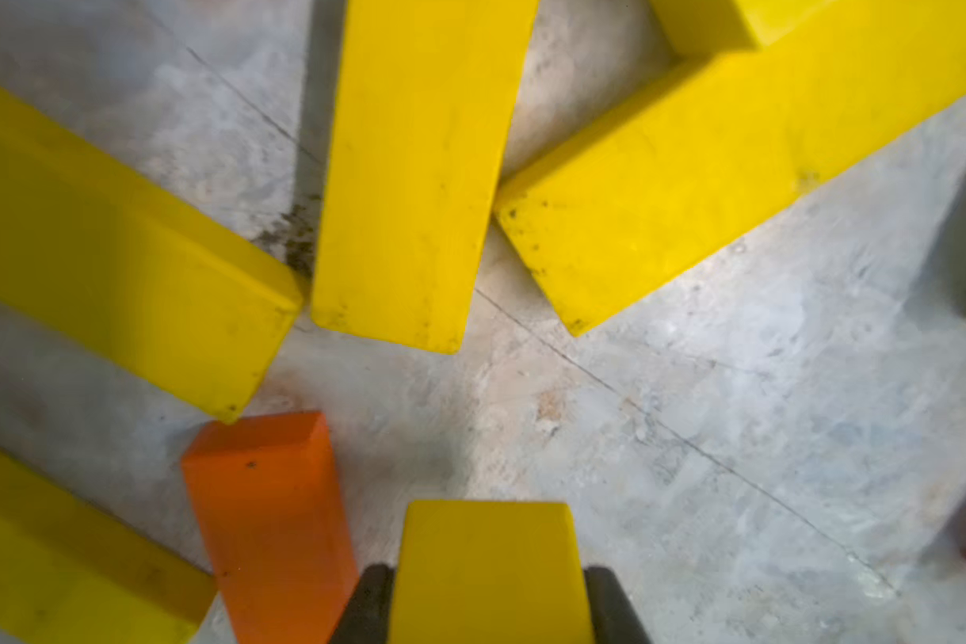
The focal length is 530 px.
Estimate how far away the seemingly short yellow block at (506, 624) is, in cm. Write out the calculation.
Physical span: about 2.6 cm
Opposite edges: (387, 624), (592, 624)
Span in the image = 592 - 387 = 205 px
Depth = focal length * physical span / span in the image = 530 * 2.6 / 205 = 6.7 cm
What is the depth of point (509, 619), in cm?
6.9
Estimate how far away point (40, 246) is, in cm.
9.5
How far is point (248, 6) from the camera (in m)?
0.096
